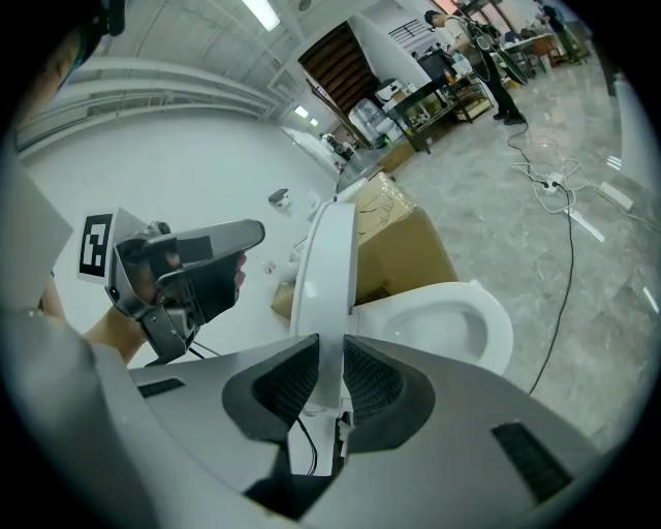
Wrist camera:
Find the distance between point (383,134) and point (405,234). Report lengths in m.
About 3.50 metres.
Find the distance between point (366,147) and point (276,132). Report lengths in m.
About 2.47 metres.
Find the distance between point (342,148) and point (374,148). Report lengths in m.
About 1.87 metres.
